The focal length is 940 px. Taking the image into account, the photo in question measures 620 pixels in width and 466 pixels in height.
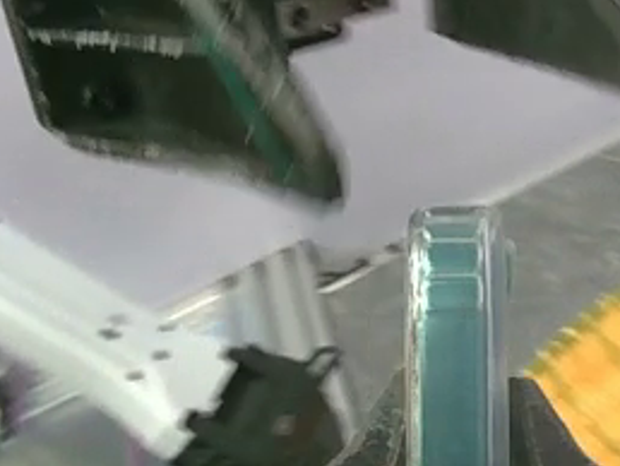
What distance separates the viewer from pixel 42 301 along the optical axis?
0.539 meters

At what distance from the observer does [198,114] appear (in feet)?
0.624

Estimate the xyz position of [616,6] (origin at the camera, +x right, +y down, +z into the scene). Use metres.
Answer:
(0.066, -0.049, 0.197)

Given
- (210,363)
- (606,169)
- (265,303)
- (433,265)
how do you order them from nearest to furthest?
(433,265) < (210,363) < (606,169) < (265,303)

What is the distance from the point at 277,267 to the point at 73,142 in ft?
2.185

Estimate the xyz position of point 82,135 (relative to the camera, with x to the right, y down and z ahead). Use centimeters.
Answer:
(-4.7, -2.0, 21.1)

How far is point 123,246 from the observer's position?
869mm

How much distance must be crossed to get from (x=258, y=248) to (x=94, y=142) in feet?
2.245

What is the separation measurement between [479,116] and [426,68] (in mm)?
71

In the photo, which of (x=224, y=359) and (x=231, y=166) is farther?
(x=224, y=359)

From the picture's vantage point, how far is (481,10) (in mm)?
235

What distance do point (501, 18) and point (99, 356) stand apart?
0.364m

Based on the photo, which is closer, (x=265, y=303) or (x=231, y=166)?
(x=231, y=166)

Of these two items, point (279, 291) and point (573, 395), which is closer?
point (573, 395)

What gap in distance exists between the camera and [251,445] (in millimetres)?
536

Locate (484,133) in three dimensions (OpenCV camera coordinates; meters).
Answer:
(0.160, -0.092, 0.857)

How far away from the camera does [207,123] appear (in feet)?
0.619

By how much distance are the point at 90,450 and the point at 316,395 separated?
308 millimetres

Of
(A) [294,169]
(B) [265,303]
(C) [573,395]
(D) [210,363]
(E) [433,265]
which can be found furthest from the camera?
(B) [265,303]

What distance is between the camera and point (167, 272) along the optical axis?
892mm

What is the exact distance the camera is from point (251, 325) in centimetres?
83.1

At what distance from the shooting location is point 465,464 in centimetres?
9.8

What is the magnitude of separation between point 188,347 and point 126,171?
1.023ft
